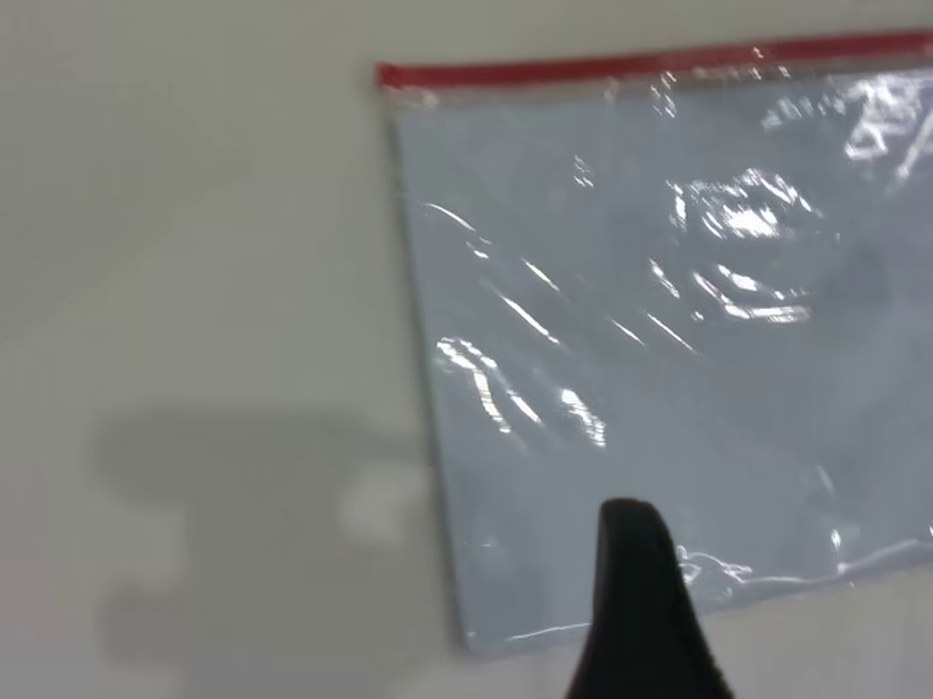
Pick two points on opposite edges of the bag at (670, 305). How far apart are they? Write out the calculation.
Physical span ≈ 23.0 cm
Edge pixels: (654, 53), (688, 586)
Span in pixels = sqrt((688 - 654)^2 + (586 - 53)^2) = 534 px
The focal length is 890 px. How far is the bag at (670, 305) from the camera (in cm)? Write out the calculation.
Depth = focal length * physical span / span in pixels = 890 * 23.0 / 534 = 38.3 cm
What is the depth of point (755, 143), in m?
0.404
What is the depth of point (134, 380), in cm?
32.9
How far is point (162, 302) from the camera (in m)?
0.336
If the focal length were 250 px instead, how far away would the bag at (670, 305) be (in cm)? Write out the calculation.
Depth = focal length * physical span / span in pixels = 250 * 23.0 / 534 = 10.8 cm
